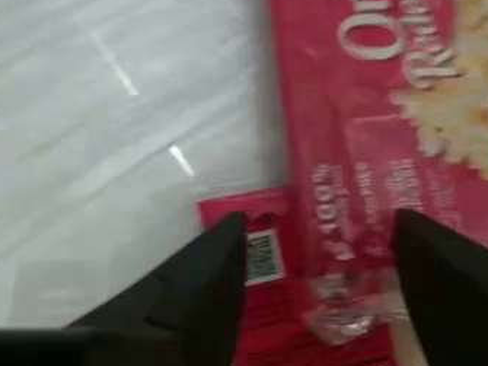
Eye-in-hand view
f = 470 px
Q1. What's the sideways correction so the jaws line up with the larger bag near (446, 60)?
A: right: 4.2 cm
B: left: 4.2 cm
A1. A

Q2. wrist camera vertical offset from the gripper axis to the larger bag near (446, 60)
A: down: 3.2 cm
B: up: 3.2 cm
A2. B

Q3. How far forward, along the gripper's axis, is the larger bag near (446, 60) from the tips of the jaws?
A: 2.8 cm
B: 4.9 cm
A3. B

